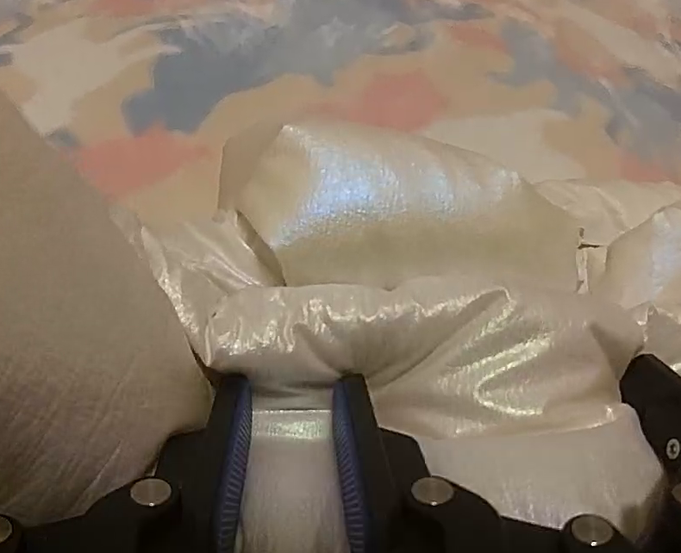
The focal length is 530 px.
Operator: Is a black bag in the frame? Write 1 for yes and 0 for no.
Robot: 0
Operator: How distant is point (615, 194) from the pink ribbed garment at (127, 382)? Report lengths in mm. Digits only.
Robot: Not in the image.
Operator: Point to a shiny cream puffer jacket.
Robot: (395, 240)
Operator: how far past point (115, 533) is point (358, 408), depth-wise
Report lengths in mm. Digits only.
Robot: 44
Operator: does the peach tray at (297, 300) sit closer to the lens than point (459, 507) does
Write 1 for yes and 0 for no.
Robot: No peach tray visible.
